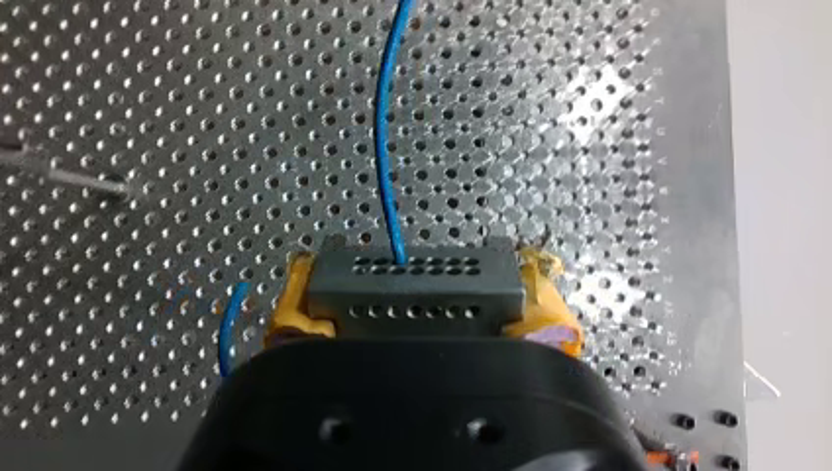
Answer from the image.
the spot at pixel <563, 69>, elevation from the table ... 0.0 cm
